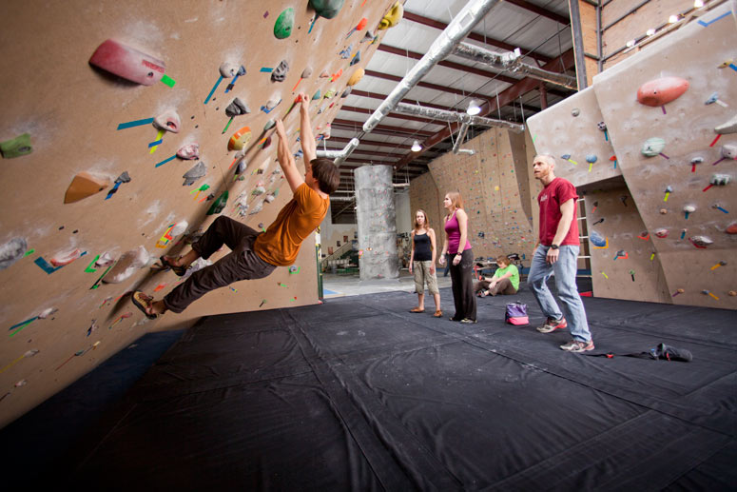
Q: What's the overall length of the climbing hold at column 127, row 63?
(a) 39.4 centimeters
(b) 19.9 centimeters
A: (a)
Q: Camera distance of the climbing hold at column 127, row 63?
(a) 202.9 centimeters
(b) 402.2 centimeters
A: (a)
